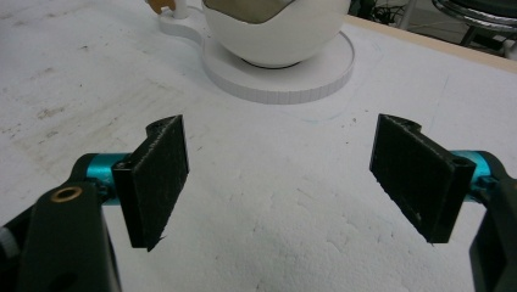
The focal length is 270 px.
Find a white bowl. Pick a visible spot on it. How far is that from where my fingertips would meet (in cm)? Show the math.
Where the fingertips would meet: at (279, 161), depth ≈ 11.2 cm
White bowl: at (274, 41), depth ≈ 21.7 cm
Forward = object depth - fingertip depth = 21.7 - 11.2 = 10.5 cm
Right of the fingertips ≈ 0.5 cm
Down from the fingertips ≈ -9.2 cm
Distance = √(forward² + right² + down²) = √(10.5² + 0.5² + (-9.2)²) = 14.0 cm
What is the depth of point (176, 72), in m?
0.280
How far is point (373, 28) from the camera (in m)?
0.354
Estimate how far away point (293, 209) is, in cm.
17.6
